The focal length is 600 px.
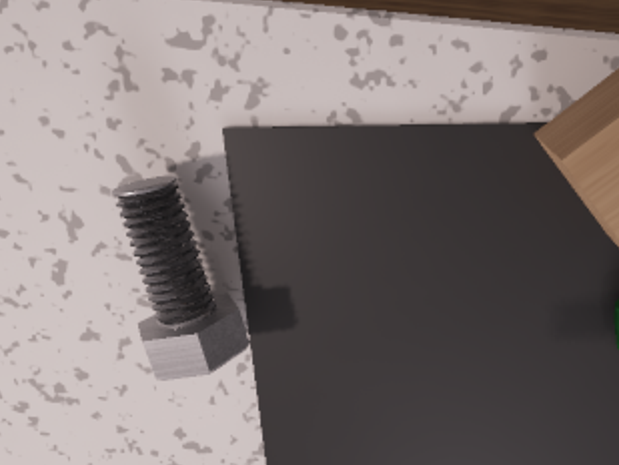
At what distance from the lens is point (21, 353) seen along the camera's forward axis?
0.824 ft

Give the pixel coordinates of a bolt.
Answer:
(177,285)

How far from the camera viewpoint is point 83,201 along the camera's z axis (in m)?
0.226

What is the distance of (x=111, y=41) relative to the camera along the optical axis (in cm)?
20.6

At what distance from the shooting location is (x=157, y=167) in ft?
0.711

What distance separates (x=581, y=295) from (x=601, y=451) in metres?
0.069

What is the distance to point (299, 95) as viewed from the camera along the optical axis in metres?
0.200

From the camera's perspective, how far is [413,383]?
0.222 m

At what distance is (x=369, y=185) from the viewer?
0.202 metres

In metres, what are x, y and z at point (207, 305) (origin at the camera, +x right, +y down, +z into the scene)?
(-0.033, 0.025, 0.209)

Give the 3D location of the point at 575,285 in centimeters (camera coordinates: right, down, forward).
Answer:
(9.4, 1.9, 19.9)

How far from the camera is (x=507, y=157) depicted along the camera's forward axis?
0.624 ft
